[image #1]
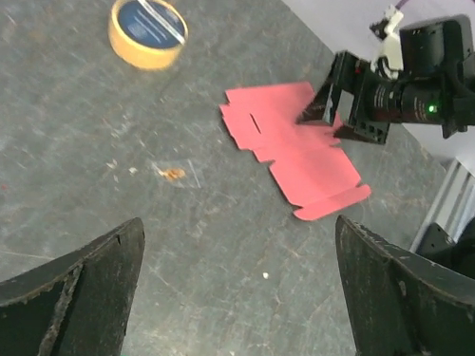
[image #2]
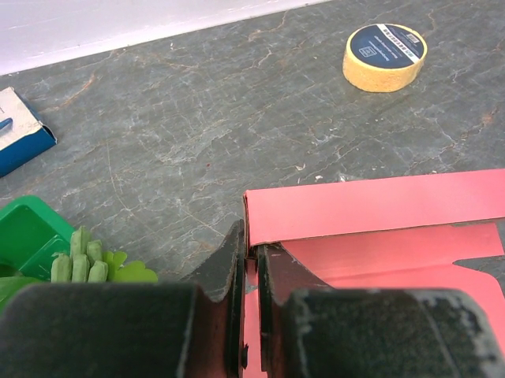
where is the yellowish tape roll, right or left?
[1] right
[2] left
[1]

